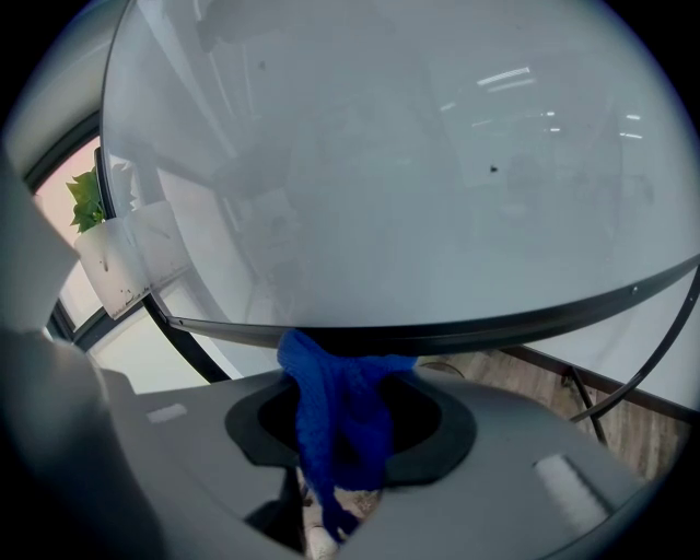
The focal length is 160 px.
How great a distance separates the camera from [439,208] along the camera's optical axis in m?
0.063

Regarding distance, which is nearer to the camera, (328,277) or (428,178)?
(428,178)

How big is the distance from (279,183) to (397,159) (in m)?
0.062

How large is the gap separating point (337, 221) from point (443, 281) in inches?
2.39

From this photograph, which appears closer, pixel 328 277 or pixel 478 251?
pixel 478 251

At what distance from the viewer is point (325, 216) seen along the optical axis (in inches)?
3.16

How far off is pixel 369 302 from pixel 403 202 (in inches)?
2.20

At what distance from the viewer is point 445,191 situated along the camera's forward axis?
59mm

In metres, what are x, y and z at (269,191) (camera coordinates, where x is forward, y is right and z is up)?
(0.083, -0.047, 0.051)

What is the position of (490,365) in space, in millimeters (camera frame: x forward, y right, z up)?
(701, 773, -480)

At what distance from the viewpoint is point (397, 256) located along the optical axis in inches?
3.07

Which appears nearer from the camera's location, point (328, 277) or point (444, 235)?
point (444, 235)

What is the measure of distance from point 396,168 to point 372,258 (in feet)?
0.141

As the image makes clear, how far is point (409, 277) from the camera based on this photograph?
3.17 inches

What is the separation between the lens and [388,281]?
85mm

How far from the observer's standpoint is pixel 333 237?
8.4 cm

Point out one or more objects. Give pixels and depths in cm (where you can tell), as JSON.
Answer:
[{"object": "blue cloth", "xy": [334, 403]}, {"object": "whiteboard", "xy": [416, 164], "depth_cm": 5.8}]

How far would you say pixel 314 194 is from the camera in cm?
7.7
